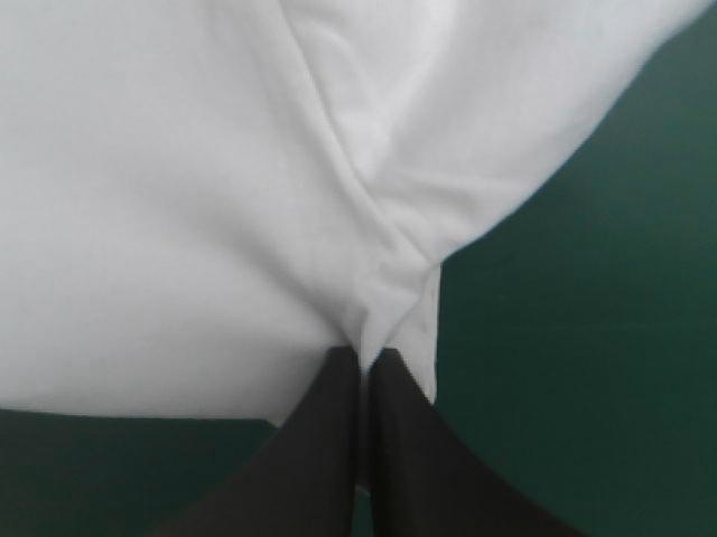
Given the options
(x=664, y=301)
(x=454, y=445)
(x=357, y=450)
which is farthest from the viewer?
(x=664, y=301)

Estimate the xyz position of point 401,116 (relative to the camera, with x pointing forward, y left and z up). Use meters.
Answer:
(0.130, -0.010, 0.030)

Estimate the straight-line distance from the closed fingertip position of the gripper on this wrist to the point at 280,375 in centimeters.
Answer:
3.3

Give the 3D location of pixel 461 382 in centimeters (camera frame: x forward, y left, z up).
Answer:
(16.6, -3.1, -4.2)

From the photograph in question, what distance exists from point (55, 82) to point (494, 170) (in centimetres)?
10.6

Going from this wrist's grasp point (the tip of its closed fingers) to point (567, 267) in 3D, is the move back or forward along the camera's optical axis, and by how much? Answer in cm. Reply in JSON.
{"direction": "forward", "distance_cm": 2.9}

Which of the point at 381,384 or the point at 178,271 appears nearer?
the point at 381,384

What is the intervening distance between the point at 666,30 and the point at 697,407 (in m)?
0.110

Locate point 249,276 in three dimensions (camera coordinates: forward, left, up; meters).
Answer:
(0.140, 0.027, -0.009)

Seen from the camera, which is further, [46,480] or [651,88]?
[46,480]

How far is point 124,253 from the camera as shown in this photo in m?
0.141

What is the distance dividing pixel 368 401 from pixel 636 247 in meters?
0.088

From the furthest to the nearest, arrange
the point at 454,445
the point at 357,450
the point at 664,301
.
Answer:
the point at 664,301 → the point at 357,450 → the point at 454,445

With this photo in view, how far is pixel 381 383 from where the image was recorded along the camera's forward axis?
101mm

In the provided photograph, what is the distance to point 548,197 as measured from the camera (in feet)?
0.469

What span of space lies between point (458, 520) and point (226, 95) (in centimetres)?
10.5

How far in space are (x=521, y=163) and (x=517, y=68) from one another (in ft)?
0.073

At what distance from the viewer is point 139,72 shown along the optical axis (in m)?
0.131

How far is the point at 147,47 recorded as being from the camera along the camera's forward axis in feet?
0.425

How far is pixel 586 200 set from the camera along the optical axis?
144 millimetres

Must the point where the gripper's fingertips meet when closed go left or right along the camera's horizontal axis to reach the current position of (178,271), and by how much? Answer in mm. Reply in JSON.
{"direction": "left", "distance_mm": 47}

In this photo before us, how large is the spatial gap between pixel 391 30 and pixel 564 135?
4.9 cm

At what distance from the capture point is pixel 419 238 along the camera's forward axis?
0.443ft

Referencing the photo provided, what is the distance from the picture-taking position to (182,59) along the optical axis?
0.131 m

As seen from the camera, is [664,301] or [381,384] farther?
[664,301]

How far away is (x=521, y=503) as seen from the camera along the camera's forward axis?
6.7 cm

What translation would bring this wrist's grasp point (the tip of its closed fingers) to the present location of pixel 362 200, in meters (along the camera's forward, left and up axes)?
(0.008, 0.000, 0.042)
